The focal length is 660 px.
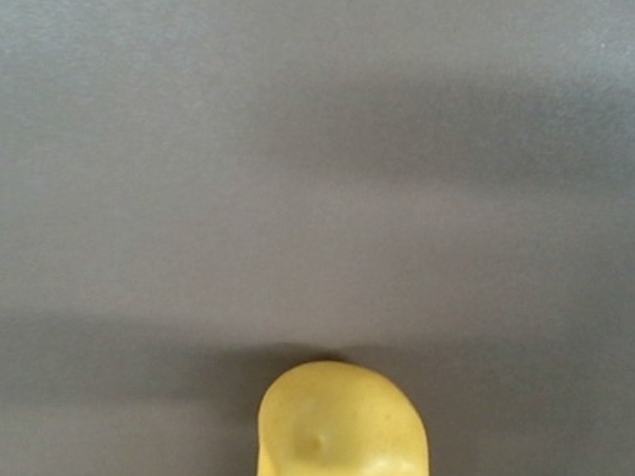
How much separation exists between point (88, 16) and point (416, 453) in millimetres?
166

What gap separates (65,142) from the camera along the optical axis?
211mm

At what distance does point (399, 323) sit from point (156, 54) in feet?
0.384

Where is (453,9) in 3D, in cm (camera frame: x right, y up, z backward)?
(4.1, 6.8, -20.0)

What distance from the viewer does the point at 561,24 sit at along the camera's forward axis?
0.200 metres

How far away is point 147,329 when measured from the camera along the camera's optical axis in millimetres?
226

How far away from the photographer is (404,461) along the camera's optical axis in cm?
19.6

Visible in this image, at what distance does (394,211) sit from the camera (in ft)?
0.707

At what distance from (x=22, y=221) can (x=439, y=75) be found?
0.467 ft

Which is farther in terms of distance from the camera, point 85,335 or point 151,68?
point 85,335

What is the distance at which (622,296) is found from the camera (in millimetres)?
222

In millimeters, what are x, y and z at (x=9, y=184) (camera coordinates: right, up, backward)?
(-99, 17, -214)

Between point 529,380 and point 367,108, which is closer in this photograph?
point 367,108

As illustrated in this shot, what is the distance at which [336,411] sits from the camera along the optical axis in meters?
0.198

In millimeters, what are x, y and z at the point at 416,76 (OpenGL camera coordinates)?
(31, 49, -205)

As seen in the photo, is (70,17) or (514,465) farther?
(514,465)

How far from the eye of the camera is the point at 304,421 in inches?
7.72

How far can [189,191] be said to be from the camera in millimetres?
214

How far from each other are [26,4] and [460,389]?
18.8cm

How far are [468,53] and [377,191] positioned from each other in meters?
0.051

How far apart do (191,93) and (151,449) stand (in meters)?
0.129
